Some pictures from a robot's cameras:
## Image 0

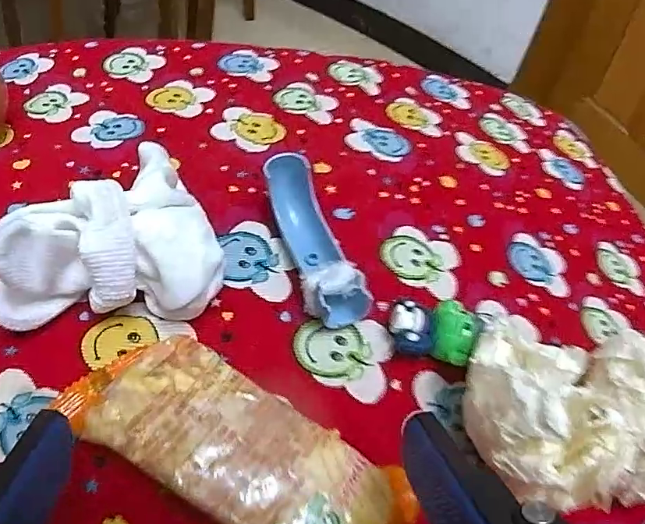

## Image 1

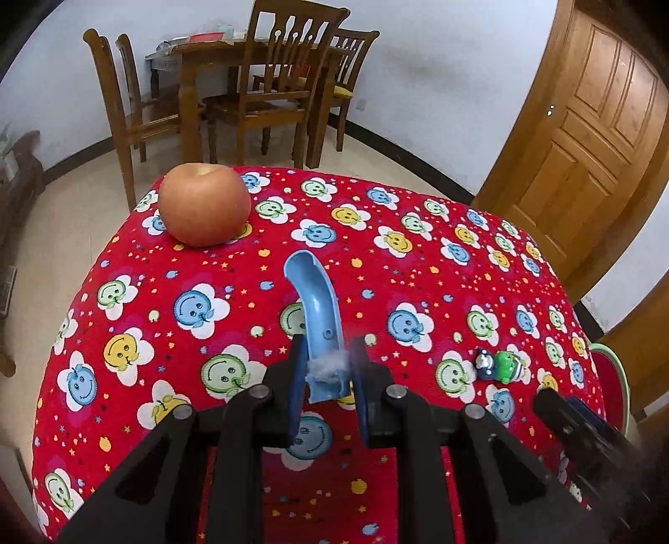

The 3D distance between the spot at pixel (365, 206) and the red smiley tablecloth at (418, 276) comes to 9.8 centimeters.
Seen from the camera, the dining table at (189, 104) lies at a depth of 69.1 centimeters.
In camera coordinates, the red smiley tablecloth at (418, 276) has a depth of 21.0 centimeters.
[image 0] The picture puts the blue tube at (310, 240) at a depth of 18.8 centimeters.
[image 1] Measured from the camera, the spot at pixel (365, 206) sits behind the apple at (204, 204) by 10.2 centimeters.
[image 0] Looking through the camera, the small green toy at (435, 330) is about 17.0 centimeters away.
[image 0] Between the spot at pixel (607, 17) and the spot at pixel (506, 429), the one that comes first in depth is the spot at pixel (506, 429).
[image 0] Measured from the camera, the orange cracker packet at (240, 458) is 11.7 centimeters away.
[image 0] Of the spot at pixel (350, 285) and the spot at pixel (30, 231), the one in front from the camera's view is the spot at pixel (30, 231).
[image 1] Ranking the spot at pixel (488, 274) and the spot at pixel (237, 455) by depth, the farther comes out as the spot at pixel (488, 274).
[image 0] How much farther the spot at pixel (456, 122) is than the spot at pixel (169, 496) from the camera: 18.2 centimeters.
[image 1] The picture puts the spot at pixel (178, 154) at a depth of 136.3 centimeters.
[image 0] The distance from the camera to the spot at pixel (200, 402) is 12.5 centimeters.
